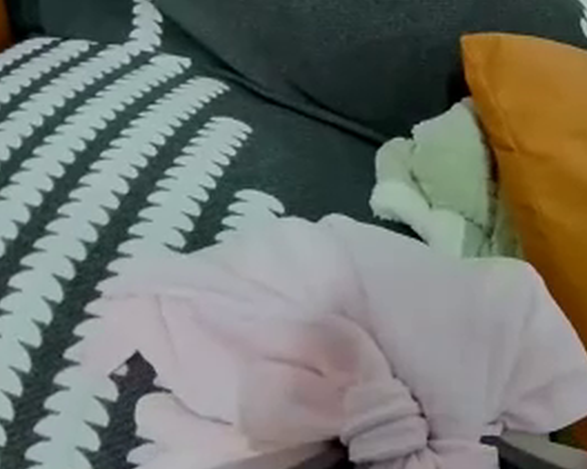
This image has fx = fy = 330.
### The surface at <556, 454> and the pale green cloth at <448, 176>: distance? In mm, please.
About 270 millimeters.

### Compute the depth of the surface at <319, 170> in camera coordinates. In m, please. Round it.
About 0.36 meters.

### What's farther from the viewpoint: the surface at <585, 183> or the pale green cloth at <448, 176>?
The pale green cloth at <448, 176>.

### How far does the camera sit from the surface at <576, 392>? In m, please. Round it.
About 0.07 meters.

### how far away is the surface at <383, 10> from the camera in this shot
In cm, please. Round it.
About 33 centimeters.

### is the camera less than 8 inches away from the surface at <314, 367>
Yes.

